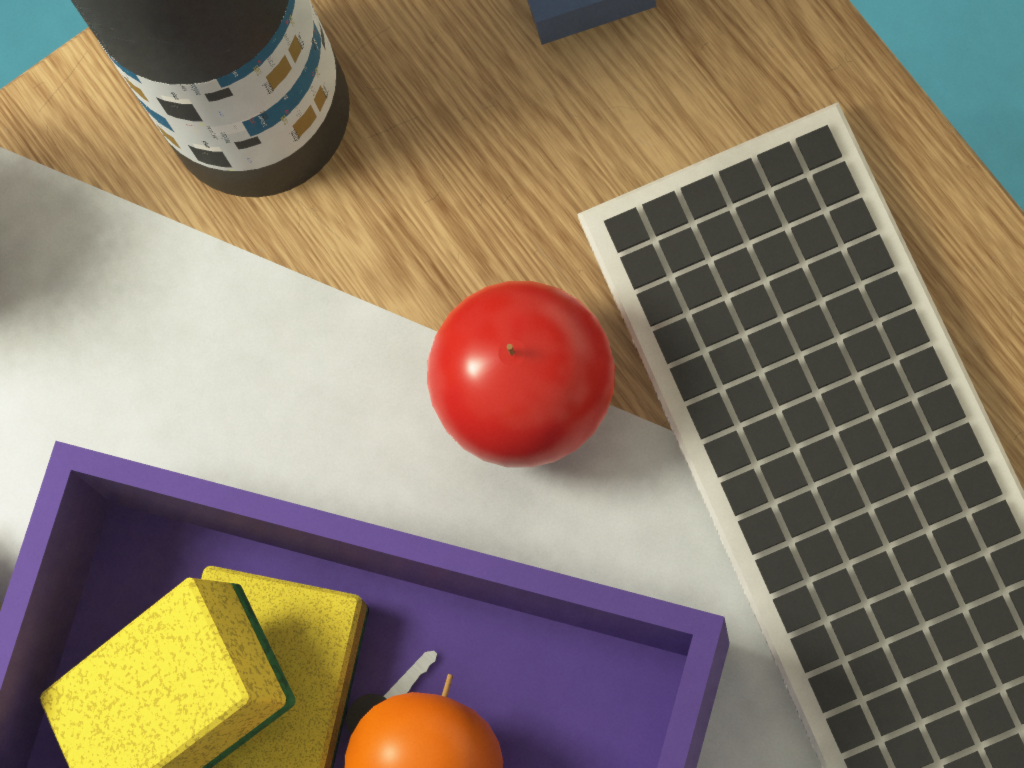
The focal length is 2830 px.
<question>distance the keyboard near (832, 444) and the sponge near (172, 685)
(A) 1.0 ft
(B) 2.2 ft</question>
<answer>A</answer>
<question>Give an estimate of the distance between the point at (788, 289) and the point at (286, 45).
(A) 0.3 ft
(B) 0.5 ft
(C) 0.8 ft
(D) 1.4 ft</question>
<answer>C</answer>
<question>Is it more than 3 ft from the camera to the keyboard near (832, 444)?
(A) No
(B) Yes</question>
<answer>B</answer>
<question>Checking: how far is the sponge near (172, 685) from my camera right now?
(A) 8.1 ft
(B) 3.9 ft
(C) 1.9 ft</question>
<answer>B</answer>
